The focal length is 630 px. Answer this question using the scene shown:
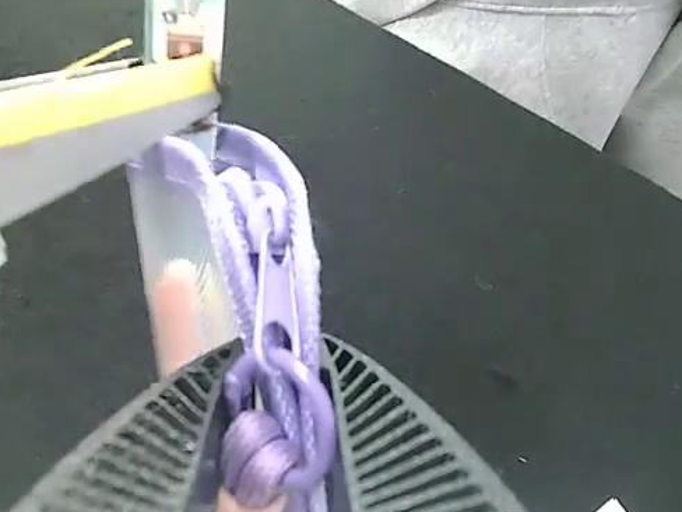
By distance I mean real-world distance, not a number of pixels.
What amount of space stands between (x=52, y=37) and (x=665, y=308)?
0.470 meters

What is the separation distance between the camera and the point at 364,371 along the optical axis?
0.119m

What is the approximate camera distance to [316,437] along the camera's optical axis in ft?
0.370

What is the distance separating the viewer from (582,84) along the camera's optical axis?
0.550 meters

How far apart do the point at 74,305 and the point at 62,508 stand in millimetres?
296

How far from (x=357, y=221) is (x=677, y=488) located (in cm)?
24.3

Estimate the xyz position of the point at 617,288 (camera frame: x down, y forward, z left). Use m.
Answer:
(0.022, 0.434, -0.185)

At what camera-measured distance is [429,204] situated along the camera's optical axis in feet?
1.446

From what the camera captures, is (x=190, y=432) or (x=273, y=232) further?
(x=273, y=232)

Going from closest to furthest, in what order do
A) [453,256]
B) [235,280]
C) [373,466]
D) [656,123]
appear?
[373,466]
[235,280]
[453,256]
[656,123]

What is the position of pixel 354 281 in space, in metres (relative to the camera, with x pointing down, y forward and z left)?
(0.016, 0.399, -0.008)

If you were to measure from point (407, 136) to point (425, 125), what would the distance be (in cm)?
1.9

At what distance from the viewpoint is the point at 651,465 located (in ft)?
1.235

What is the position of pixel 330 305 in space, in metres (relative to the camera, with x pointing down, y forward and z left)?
(0.030, 0.388, 0.006)

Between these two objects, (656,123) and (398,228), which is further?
(656,123)

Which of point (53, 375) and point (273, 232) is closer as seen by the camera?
point (273, 232)

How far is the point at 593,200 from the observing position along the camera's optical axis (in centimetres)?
47.1

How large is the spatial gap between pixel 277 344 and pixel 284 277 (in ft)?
0.049

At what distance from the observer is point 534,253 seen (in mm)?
436

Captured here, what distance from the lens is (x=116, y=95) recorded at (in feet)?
0.388

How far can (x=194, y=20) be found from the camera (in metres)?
0.143

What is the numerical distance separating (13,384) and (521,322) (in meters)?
0.299

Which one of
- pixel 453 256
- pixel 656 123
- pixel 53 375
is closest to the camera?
pixel 53 375
